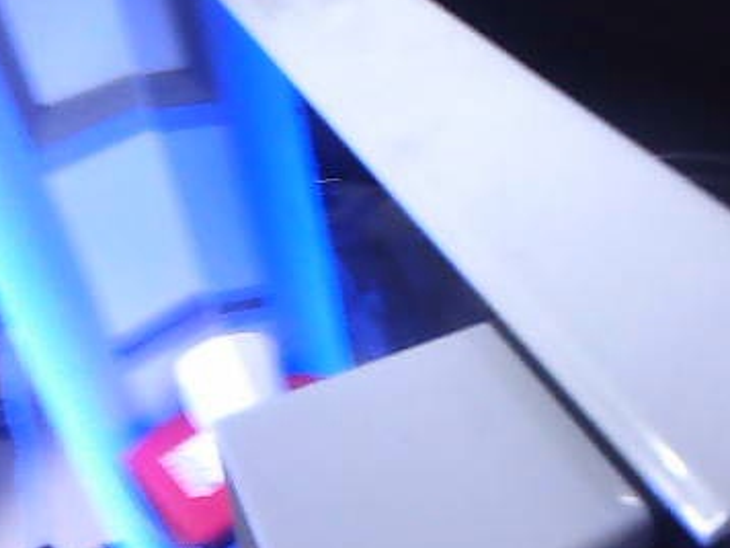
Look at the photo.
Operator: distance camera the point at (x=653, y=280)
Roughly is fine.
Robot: 10 centimeters
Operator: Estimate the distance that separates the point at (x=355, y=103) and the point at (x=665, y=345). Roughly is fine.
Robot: 6 centimeters
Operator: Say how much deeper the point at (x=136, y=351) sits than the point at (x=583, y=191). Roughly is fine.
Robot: 40 centimeters
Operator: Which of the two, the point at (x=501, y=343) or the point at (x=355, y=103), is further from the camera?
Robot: The point at (x=355, y=103)
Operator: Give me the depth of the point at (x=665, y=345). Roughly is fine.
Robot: 9 centimeters
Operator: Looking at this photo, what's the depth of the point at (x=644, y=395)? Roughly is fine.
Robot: 9 centimeters
